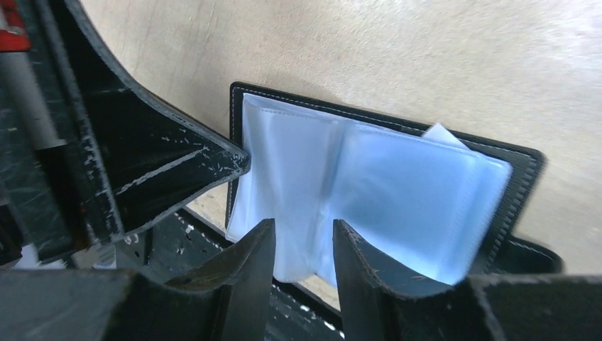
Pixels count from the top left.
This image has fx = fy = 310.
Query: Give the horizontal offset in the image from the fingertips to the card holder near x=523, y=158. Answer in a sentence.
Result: Centering the tool tip on the card holder near x=523, y=158 calls for a sideways translation of 8.9 cm right.
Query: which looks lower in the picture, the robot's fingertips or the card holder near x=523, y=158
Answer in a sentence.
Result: The robot's fingertips are lower in the picture.
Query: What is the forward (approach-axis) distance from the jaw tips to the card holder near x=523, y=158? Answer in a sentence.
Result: Moving straight along its axis, the tool tip reaches the level of the card holder near x=523, y=158 after 0.6 cm.
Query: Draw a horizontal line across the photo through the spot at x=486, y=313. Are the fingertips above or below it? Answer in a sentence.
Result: In the photo, the fingertips are above the spot at x=486, y=313.
